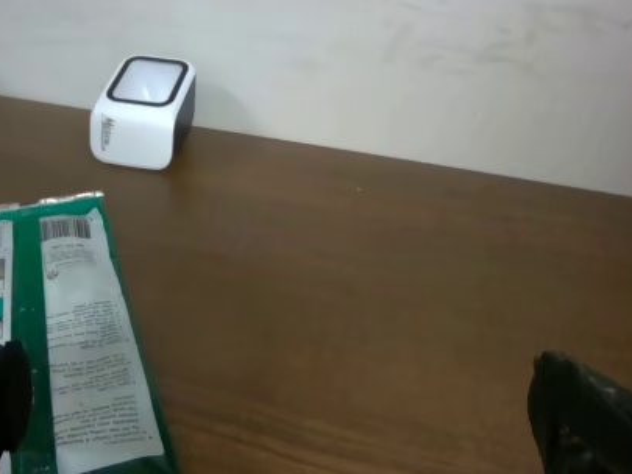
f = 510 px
The Euclidean distance from the gripper fingertips to the teal packet at [19, 273] is 32cm.
The off-center distance of the barcode at [72, 226] from the gripper centerline is 16cm left.
From where the picture was taken, the barcode at [72, 226] is about 42cm away.
